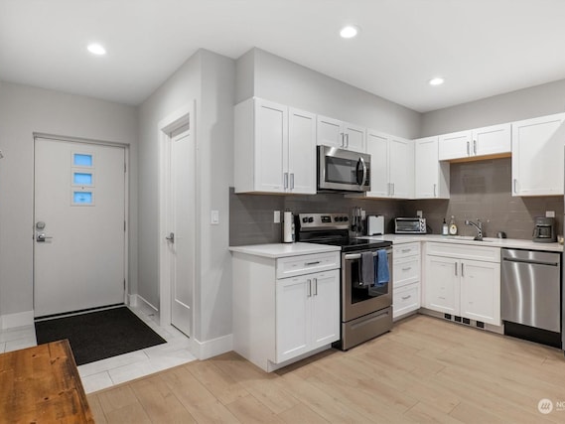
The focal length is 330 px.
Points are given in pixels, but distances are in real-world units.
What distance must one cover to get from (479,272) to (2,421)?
151 inches

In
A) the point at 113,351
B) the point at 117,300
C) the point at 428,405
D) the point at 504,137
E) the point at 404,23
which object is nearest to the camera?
the point at 428,405

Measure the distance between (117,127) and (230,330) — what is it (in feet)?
10.0

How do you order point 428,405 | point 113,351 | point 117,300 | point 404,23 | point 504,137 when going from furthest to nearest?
point 117,300 > point 504,137 > point 113,351 > point 404,23 > point 428,405

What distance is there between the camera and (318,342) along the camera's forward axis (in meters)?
2.84

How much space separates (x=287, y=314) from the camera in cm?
264

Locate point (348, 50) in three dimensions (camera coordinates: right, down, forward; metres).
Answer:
(0.60, -1.47, 3.02)

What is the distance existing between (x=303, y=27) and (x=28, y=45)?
2.36 meters

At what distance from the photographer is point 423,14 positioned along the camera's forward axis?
245 cm

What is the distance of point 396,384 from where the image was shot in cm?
243

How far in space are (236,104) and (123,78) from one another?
146 cm

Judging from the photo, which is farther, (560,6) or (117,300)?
(117,300)

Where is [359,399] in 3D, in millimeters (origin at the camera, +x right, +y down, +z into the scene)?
(529, 1279, 2264)

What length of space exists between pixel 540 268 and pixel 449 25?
2337 millimetres

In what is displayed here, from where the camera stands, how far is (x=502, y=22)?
253 centimetres

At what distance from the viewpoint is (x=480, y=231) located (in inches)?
152

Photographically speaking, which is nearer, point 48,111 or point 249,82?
point 249,82

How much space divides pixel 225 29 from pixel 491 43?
226 cm

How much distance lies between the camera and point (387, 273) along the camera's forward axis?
327 cm

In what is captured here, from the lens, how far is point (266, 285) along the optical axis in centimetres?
266

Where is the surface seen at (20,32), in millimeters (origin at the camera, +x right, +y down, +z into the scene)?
(-2090, -1435, 2748)

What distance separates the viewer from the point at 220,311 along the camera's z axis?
303 cm
